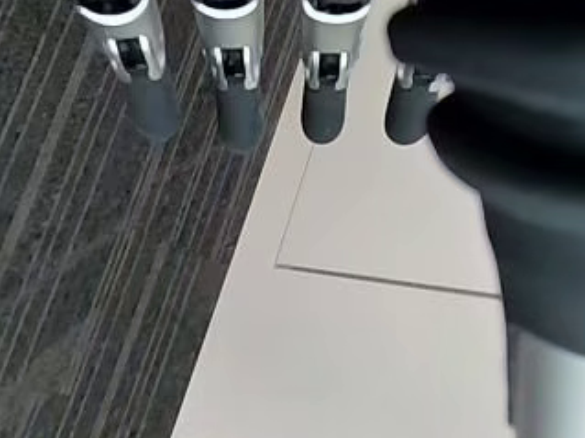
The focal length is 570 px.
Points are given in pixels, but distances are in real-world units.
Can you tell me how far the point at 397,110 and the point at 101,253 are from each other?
1.868ft

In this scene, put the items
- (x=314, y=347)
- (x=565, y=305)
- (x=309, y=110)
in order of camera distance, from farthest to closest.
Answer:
1. (x=314, y=347)
2. (x=309, y=110)
3. (x=565, y=305)

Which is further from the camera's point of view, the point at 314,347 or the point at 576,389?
the point at 314,347

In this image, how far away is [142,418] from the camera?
0.69 metres

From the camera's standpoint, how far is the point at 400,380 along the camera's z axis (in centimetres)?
49.2

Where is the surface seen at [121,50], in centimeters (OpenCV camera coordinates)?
(-3.9, -3.8, 13.5)

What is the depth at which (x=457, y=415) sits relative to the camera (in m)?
0.44

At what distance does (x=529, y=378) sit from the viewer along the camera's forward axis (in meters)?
0.06

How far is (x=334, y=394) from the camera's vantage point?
1.781 feet

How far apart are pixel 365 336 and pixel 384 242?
9.7cm

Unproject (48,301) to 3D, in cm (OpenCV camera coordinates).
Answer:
(-26.1, 8.9, 62.1)

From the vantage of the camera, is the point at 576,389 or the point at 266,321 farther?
the point at 266,321

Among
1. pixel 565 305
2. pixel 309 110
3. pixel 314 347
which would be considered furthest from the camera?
pixel 314 347

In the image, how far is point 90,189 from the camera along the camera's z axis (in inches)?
25.36

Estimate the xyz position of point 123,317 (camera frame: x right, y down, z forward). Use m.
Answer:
(-0.197, 0.116, 0.670)

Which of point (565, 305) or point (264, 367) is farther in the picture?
point (264, 367)

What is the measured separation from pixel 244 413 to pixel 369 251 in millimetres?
233

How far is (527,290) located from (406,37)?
3.0 centimetres

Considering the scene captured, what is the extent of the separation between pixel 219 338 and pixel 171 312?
69 millimetres

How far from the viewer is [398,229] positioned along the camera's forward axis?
0.56 metres

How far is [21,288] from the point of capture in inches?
23.82

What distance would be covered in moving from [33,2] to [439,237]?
46.6cm

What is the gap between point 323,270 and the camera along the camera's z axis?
24.63 inches
